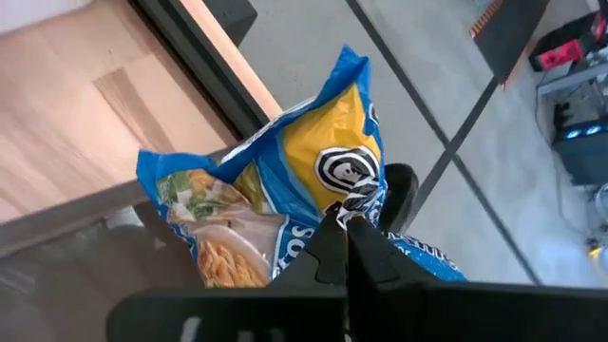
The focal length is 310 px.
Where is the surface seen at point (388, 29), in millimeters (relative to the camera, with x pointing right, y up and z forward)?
(408, 729, 1561)

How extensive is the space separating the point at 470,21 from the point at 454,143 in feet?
3.08

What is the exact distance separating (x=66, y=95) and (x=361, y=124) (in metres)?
0.16

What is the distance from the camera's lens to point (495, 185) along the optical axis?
1.83m

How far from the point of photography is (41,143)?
15.6cm

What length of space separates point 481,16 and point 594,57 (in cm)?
81.7

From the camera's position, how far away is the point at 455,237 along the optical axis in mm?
1569

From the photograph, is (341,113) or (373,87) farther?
(373,87)

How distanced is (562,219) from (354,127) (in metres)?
2.83

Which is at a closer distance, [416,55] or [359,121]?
[359,121]

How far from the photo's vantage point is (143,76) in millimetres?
187

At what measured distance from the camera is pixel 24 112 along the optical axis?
0.15 meters

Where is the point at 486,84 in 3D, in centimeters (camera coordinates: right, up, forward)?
(116.0, 57.4, 197.6)

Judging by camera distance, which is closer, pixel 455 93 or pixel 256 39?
pixel 256 39

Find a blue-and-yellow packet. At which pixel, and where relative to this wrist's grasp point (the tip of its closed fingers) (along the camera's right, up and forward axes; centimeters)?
(304, 162), offset (-1.2, 2.2, 0.8)

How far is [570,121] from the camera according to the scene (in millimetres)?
2273

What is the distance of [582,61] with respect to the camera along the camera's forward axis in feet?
6.91

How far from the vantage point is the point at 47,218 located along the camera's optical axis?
0.483 ft
